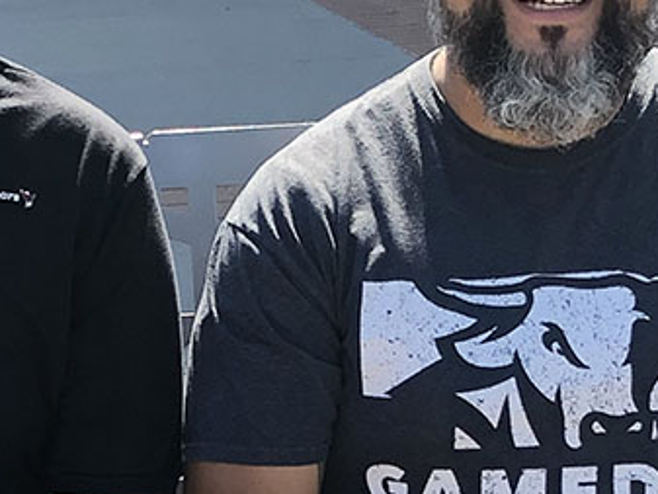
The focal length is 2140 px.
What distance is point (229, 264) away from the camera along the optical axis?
2.67m

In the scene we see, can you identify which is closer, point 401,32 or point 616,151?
point 616,151

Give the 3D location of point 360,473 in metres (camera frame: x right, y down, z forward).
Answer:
(0.04, 0.28, 2.66)

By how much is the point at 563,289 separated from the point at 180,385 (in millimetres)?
503

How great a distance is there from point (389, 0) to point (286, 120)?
2.13 m

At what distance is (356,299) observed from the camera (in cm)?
264

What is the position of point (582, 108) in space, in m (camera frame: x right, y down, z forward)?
(0.32, -0.17, 2.69)

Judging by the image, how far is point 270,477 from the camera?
263 cm

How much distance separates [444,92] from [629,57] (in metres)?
0.24

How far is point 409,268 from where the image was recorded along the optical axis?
2.64 meters

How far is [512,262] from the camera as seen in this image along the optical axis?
2.66 metres

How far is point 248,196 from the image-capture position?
271cm

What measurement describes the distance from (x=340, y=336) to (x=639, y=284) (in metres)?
0.37

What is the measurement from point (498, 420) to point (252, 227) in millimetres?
385

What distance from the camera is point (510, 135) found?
273 centimetres

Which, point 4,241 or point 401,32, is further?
point 401,32

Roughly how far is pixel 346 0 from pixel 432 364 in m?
6.76

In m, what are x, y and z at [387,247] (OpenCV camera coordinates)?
(0.07, 0.00, 2.65)

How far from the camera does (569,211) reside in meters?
2.69

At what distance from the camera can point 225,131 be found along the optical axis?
10.1 ft
